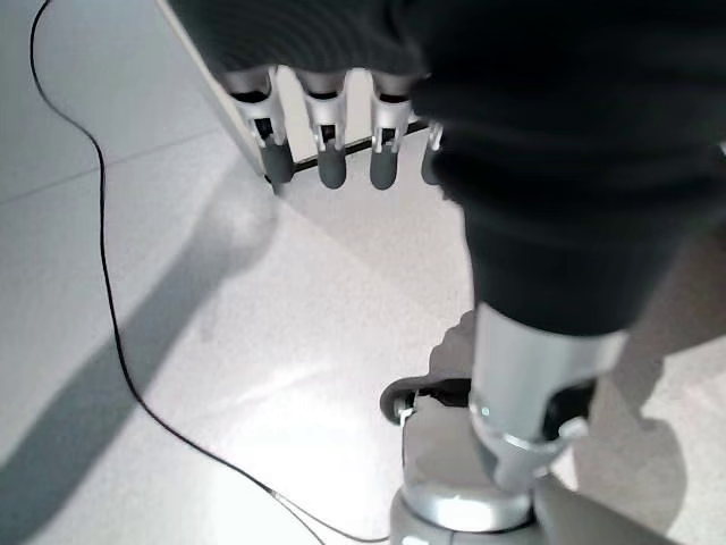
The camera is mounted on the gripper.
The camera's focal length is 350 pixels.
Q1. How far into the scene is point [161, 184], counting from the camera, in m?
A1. Roughly 0.681 metres from the viewpoint.

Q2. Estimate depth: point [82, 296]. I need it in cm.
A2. 63.9 centimetres.

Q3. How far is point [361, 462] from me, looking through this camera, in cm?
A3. 51.7 centimetres from the camera.

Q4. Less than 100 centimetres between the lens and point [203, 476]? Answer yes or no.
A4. Yes

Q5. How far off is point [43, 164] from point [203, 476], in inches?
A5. Looks like 28.0 inches.

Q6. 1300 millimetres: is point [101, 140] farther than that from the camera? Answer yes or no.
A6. No

